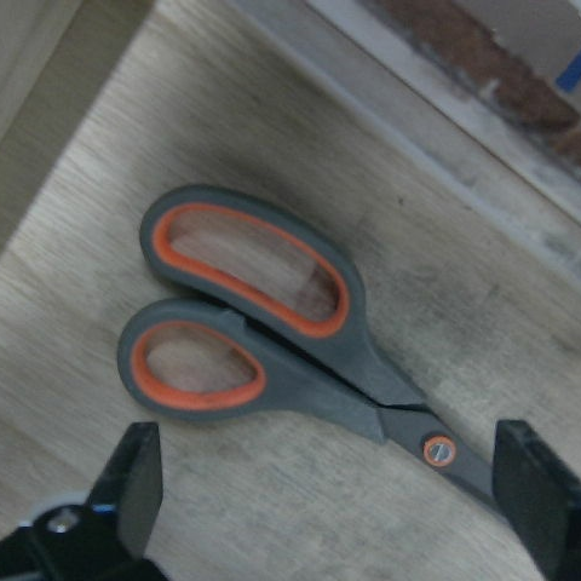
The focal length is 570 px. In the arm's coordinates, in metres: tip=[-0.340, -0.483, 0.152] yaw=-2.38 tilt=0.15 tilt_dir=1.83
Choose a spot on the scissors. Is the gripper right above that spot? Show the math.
Scissors: pixel (301, 364)
Going straight down, the gripper lands at: (329, 386)
Gap right in the picture ≈ -0.009 m
Gap up in the picture ≈ 0.007 m
Picture right, in the arm's axes = (cos(yaw), sin(yaw)) = (cos(-2.38), sin(-2.38)) = (-0.724, -0.690)
Picture up, in the arm's axes = (-sin(yaw), cos(yaw)) = (0.690, -0.724)
Move = gap right · picture right + gap up · picture up = -0.009 · (-0.724, -0.690) + 0.007 · (0.690, -0.724) = (0.011, 0.001) m
New position = tip + move = (-0.340, -0.483) + (0.011, 0.001) = (-0.329, -0.482) m
Distance to move = √(0.011² + 0.001²) = 0.011 m
Lined up (within 0.02 m)? 0.011 < 0.02, so yes
